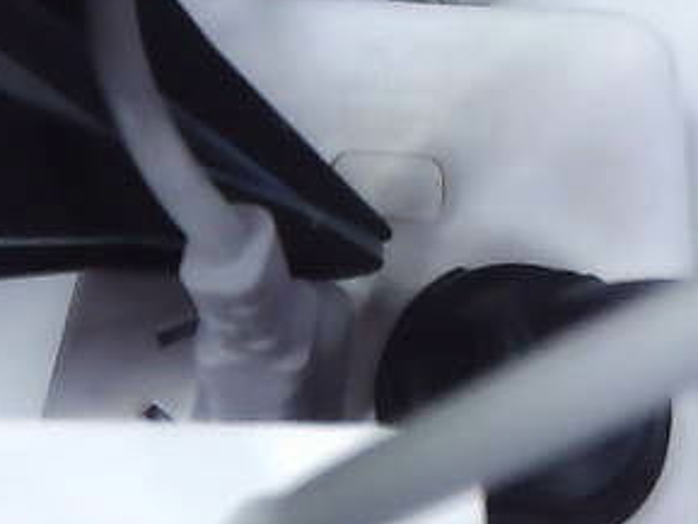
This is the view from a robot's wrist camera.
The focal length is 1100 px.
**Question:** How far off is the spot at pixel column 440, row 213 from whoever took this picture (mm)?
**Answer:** 163 mm or so.

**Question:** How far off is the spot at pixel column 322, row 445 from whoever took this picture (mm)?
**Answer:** 90 mm or so.

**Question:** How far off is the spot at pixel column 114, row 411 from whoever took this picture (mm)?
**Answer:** 160 mm or so.

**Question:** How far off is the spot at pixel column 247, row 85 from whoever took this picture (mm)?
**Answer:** 143 mm or so.

